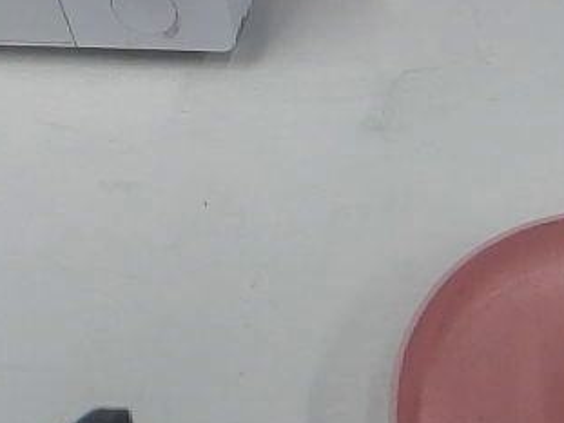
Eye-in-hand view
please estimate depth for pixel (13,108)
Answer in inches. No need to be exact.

21 in, roughly.

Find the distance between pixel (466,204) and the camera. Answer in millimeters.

453 mm.

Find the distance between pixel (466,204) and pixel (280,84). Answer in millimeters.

Somewhere around 140 mm.

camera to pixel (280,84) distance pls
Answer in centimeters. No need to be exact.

It's roughly 53 cm from the lens.

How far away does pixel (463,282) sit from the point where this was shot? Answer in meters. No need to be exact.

Roughly 0.39 m from the viewpoint.

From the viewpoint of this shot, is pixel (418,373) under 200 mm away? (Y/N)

N.

